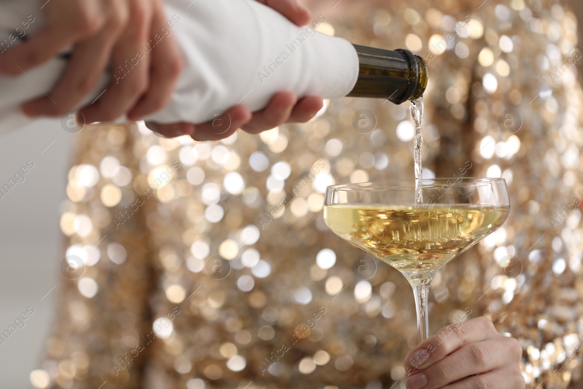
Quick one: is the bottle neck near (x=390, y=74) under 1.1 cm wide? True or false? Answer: false
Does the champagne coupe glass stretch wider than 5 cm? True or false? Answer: true
